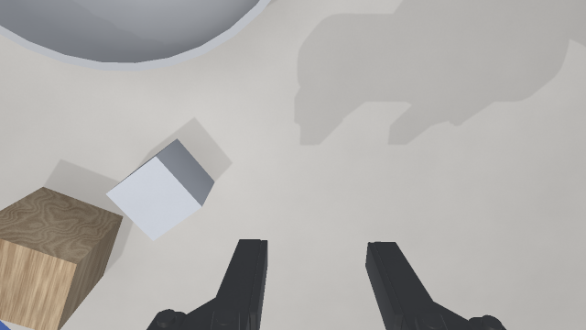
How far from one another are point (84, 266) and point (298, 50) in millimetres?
156

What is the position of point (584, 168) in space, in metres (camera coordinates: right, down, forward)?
(0.177, 0.002, 0.197)

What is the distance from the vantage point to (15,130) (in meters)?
0.180

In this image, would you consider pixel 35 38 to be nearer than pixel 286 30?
Yes

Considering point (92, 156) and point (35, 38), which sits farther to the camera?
point (92, 156)

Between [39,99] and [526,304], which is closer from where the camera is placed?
[39,99]

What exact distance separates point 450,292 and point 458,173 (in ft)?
0.291

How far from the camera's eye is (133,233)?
0.203 meters

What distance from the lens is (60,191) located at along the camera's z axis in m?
0.192

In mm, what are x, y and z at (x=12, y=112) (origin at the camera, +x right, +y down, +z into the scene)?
(-152, -29, 176)

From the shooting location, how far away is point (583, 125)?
0.188m

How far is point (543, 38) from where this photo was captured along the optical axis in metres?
0.172

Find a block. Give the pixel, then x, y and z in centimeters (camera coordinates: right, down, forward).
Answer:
[163,191], at (-6.3, 1.3, 15.9)

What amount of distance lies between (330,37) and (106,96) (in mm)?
124

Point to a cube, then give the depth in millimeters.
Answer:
(51, 257), 152 millimeters

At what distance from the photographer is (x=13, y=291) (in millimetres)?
158

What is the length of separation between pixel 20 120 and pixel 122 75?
6.3 centimetres

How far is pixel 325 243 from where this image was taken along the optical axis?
0.687ft

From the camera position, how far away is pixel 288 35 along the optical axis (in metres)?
0.168
